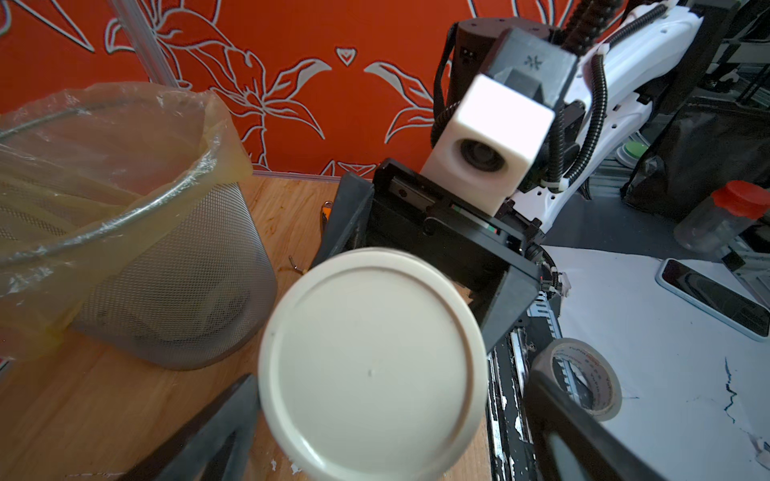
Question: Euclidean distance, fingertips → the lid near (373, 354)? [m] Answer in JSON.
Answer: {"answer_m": 0.019}

